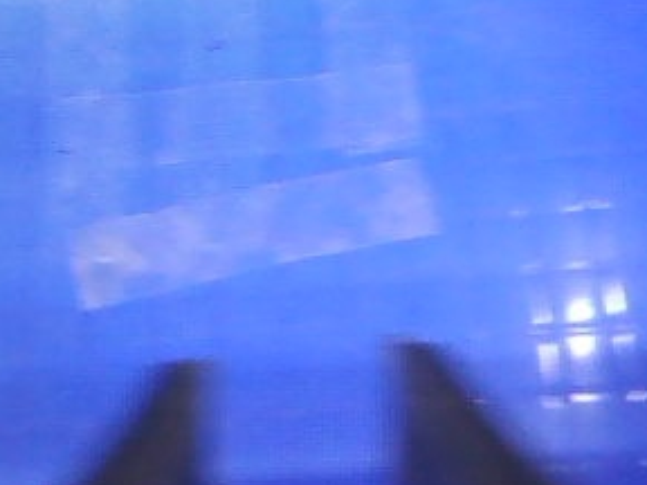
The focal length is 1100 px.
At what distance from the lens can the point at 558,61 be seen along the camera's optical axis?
38.3cm

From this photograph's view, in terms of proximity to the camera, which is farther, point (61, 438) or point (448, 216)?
point (448, 216)

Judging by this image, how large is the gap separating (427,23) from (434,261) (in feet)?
0.299

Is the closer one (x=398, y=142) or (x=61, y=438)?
(x=61, y=438)

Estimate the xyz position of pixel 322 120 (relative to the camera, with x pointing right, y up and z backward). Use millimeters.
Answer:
(0, 42, -377)

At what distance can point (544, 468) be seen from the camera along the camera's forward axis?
0.296 feet

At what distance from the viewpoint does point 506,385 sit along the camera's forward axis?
1.109 feet

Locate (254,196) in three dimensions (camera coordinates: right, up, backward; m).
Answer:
(-0.023, 0.015, -0.367)

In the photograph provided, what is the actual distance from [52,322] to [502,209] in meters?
0.149

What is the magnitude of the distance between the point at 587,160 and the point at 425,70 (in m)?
0.063

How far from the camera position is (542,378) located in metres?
0.339

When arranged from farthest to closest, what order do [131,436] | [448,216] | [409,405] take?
[448,216], [409,405], [131,436]

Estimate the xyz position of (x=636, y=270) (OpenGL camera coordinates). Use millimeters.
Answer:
(99, -8, -353)

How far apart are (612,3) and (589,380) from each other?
139 mm

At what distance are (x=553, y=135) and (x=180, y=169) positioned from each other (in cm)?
12.7

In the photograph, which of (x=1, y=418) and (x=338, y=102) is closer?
(x=1, y=418)

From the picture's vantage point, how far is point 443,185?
36.7 centimetres

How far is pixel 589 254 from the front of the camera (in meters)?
0.355

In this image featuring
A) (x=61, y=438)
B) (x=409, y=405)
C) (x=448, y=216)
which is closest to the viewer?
(x=409, y=405)

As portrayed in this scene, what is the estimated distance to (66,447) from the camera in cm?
33.2

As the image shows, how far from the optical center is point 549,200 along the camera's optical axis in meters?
0.363

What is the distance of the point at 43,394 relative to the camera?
0.340m

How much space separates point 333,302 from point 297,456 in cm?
5.0
